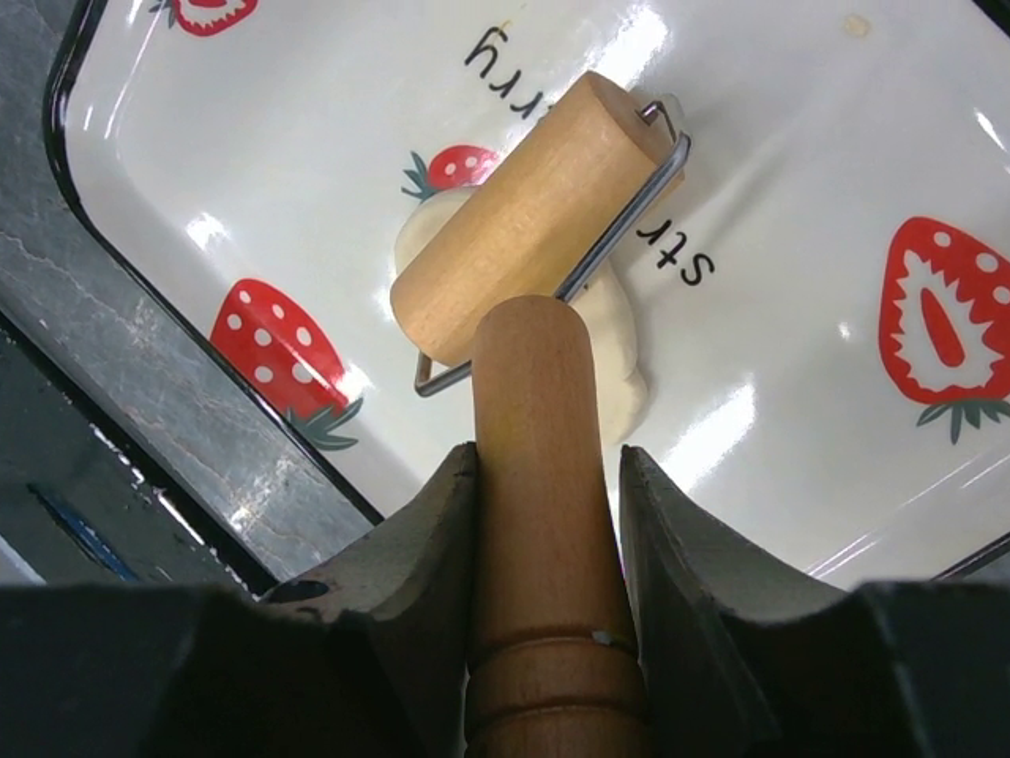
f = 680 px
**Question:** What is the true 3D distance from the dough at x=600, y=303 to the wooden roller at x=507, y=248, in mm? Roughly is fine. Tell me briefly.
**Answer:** They're about 48 mm apart.

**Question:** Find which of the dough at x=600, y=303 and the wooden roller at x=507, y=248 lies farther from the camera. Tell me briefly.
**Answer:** the dough

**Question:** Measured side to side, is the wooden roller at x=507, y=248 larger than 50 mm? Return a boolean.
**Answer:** False

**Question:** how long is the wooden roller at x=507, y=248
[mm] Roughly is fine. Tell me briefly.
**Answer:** Around 96 mm long.

